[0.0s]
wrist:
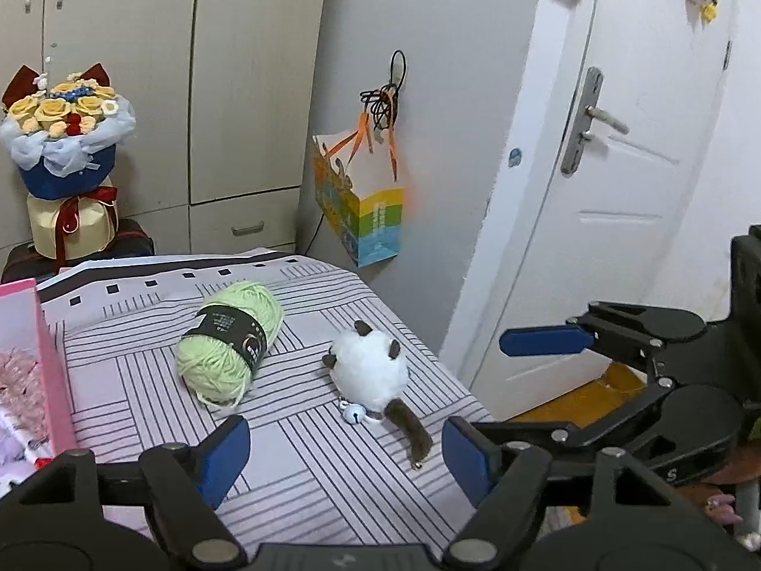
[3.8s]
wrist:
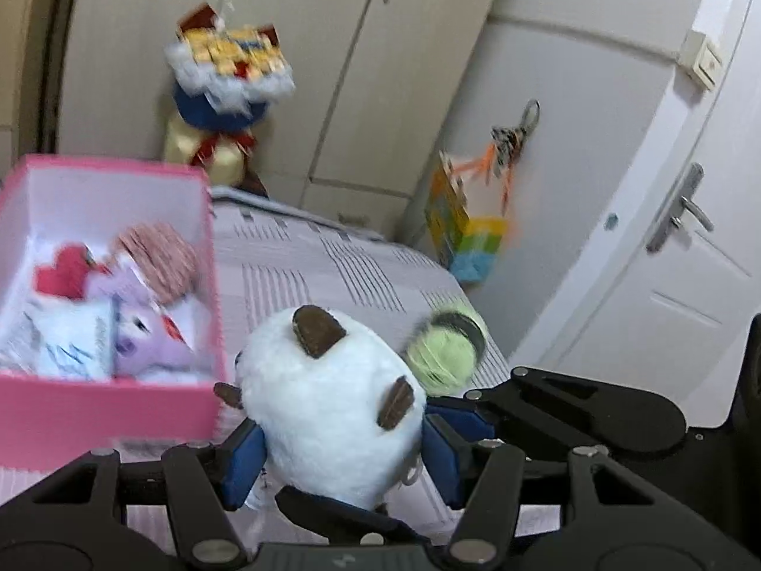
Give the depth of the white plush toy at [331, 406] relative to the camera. 5.4 inches
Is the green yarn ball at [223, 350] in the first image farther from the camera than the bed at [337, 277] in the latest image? No
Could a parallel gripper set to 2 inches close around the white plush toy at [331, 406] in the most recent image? No
